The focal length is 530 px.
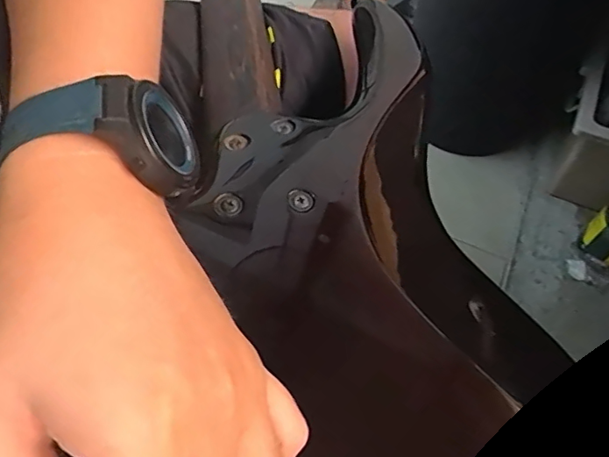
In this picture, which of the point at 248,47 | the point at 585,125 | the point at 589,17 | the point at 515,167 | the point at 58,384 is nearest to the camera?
the point at 58,384

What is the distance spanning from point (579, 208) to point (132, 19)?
1064 millimetres

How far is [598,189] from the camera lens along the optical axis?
1112mm

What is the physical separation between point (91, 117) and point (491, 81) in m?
1.044

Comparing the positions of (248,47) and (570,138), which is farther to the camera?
(570,138)

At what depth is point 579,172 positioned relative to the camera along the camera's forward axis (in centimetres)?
112.6

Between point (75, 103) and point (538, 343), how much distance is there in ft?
0.858

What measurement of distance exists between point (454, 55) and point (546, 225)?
39.3 centimetres

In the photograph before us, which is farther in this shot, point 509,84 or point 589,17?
point 509,84

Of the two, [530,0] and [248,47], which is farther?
[530,0]

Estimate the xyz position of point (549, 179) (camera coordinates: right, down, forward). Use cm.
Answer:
(54.7, -10.9, 118.2)

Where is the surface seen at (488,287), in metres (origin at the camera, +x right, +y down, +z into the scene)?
(0.106, 0.034, 0.305)

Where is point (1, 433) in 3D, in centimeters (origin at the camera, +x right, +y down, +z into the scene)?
(-8.4, 5.7, 14.4)

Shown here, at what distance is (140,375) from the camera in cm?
14.2

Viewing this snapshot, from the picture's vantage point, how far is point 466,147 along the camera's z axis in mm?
1279

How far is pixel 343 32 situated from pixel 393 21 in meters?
0.055

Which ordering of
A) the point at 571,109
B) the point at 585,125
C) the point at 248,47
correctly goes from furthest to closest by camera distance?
1. the point at 571,109
2. the point at 585,125
3. the point at 248,47

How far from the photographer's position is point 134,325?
0.494 feet

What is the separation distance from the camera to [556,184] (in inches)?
46.50

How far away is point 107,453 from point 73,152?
0.342 ft

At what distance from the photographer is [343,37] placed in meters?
0.449

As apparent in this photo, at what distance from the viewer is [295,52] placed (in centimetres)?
44.2

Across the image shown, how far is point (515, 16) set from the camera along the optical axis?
0.873m
